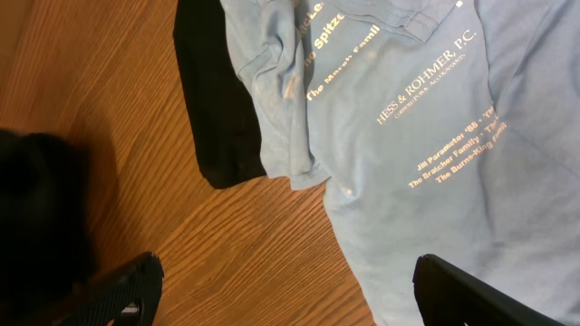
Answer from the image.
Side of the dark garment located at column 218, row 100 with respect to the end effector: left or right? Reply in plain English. Aligning the TCP with the dark garment located at column 218, row 100 requires a shift to the left.
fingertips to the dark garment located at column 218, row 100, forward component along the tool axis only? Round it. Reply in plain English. Depth-wise, along the approach, the dark garment located at column 218, row 100 lies in front of the fingers by 0.23 m.
